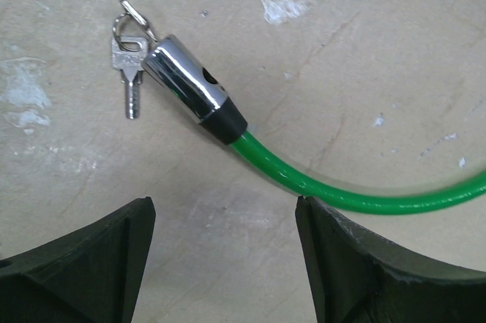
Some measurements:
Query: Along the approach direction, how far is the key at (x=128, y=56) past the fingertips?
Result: 6.0 cm.
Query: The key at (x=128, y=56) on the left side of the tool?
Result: Yes.
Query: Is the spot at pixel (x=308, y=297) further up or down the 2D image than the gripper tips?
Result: Down.
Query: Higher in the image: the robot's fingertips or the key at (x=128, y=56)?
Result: The key at (x=128, y=56).
